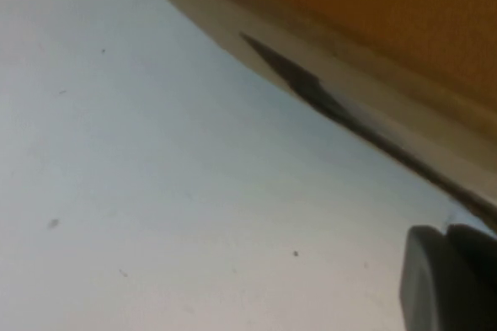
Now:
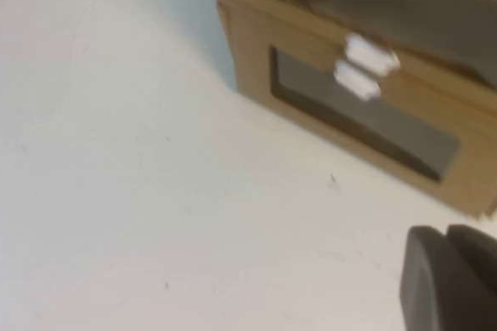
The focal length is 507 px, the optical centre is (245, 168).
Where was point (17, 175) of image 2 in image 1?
[102, 87]
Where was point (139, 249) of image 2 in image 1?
[257, 196]
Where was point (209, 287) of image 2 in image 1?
[356, 258]
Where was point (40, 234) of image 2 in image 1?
[130, 164]
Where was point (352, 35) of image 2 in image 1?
out of view
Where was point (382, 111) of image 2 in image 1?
out of view
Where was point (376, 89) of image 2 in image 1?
out of view
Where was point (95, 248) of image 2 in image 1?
[199, 188]
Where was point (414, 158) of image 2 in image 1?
out of view
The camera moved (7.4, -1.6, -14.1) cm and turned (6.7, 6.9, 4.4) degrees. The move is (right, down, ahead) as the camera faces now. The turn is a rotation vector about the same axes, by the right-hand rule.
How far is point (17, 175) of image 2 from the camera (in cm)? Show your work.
In image 1: (102, 87)
Lens distortion: small
Corrected for the turn = (102, 87) rotated by (-6.7, -6.9, -4.4) degrees = (32, 159)
Parallax in y = 159 − 175 = -16 px
Pixels from centre = 159 − 168 = -9 px
Depth = (focal length × move down − pixels from centre × move ahead) / parallax = (507 × (-1.6) − (-9) × (-14.1)) / (-16) = (-811.2 − 126.9) / (-16) = -938.1 / (-16) = 58.6 cm
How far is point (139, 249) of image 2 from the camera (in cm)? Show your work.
In image 1: (257, 196)
Lens distortion: small
Corrected for the turn = (257, 196) rotated by (-6.7, -6.9, -4.4) degrees = (200, 258)
Parallax in x = 200 − 139 = 61 px
Pixels from centre = 200 − 245 = -45 px
Depth = (focal length × move right − pixels from centre × move ahead) / parallax = (507 × 7.4 − (-45) × (-14.1)) / 61 = (3751.8 − 634.5) / 61 = 3117.3 / 61 = 51.1 cm
